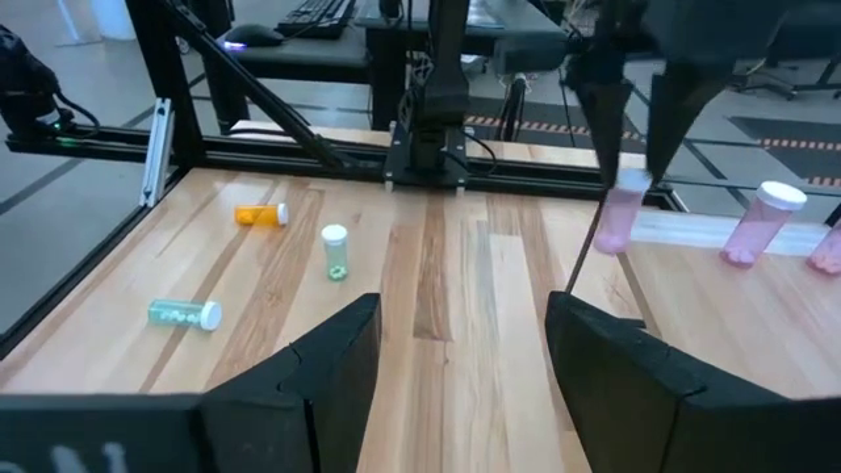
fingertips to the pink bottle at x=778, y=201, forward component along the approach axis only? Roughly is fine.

18 centimetres.

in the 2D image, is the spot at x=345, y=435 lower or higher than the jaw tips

Lower.

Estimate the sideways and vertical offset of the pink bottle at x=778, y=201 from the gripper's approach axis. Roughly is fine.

Right by 22 centimetres, down by 2 centimetres.

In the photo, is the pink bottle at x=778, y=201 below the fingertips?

No.

